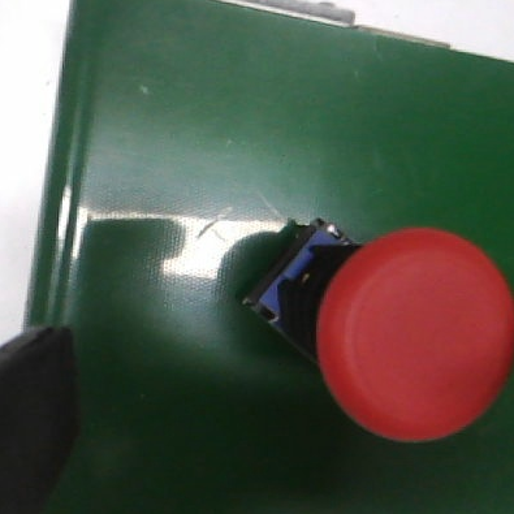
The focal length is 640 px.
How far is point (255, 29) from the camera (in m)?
0.18
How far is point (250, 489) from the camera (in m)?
0.18
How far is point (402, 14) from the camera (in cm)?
26.8
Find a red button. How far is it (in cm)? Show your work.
Position in the image: (418, 332)
Edges: (343, 408), (489, 262)
Size in the image = √((489 - 343)² + (408 - 262)²) = 206 px
True size ≈ 3.8 cm
Depth = focal length × true size / size in the image = 640 × 3.8 / 206 = 11.8 cm
